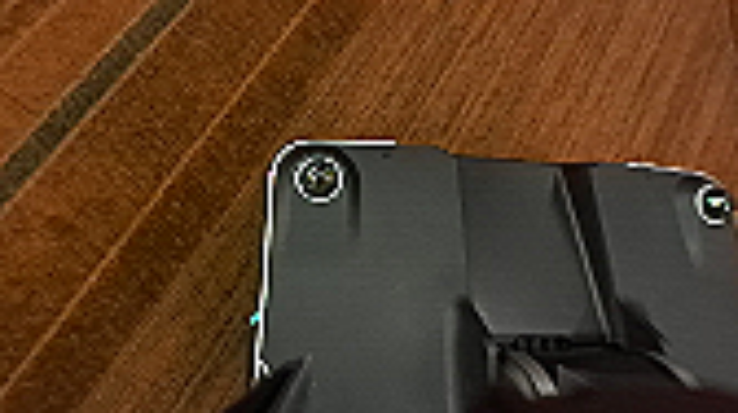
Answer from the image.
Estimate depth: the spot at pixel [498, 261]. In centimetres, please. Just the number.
48.8
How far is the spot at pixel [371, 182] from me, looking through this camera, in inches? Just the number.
18.0
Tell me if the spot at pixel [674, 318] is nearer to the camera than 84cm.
Yes
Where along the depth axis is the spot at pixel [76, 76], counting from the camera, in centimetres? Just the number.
68.7
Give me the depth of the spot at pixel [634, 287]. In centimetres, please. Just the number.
48.6
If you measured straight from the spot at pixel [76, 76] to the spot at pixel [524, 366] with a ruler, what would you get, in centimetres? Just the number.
81.0
